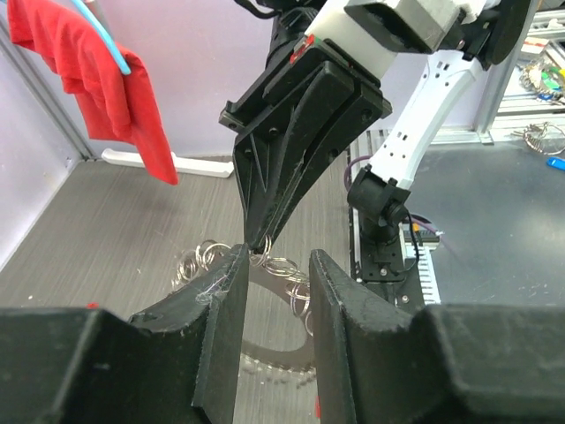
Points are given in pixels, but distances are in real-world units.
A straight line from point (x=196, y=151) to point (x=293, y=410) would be 67.0 cm long.
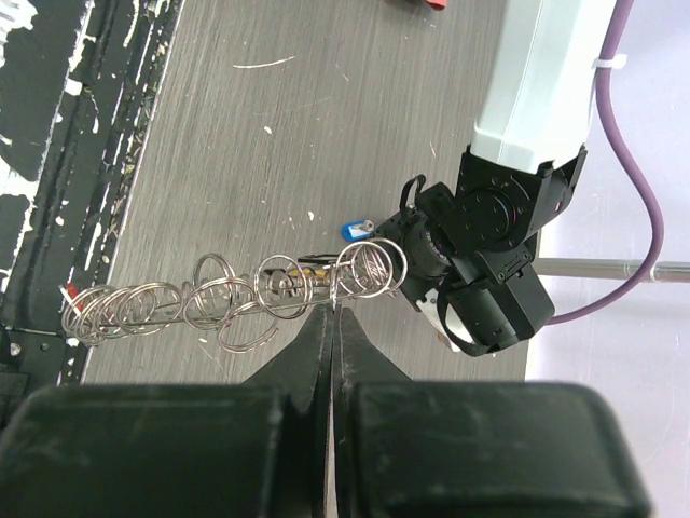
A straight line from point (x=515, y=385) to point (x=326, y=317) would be 9.5 cm long.
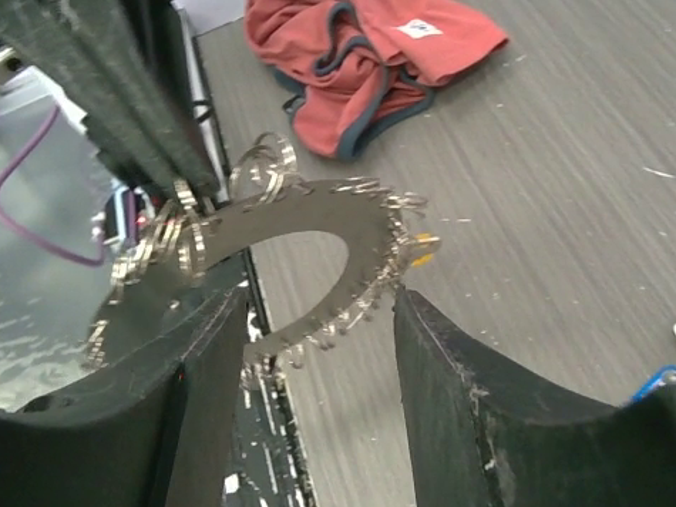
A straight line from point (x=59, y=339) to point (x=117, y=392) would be 53.9 cm long.
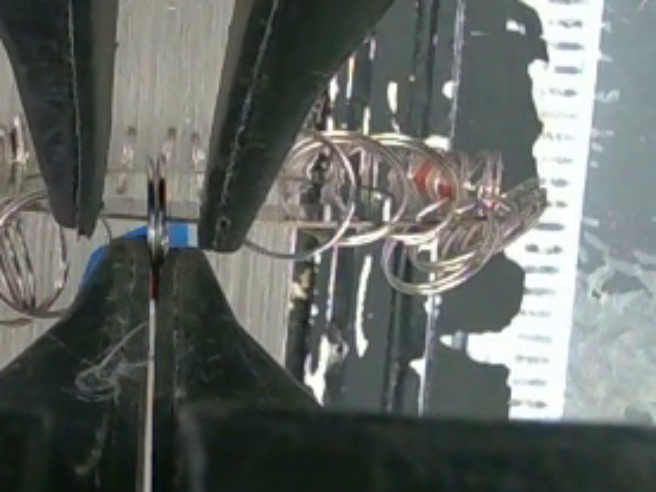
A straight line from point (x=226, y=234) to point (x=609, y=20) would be 38.7 cm long.
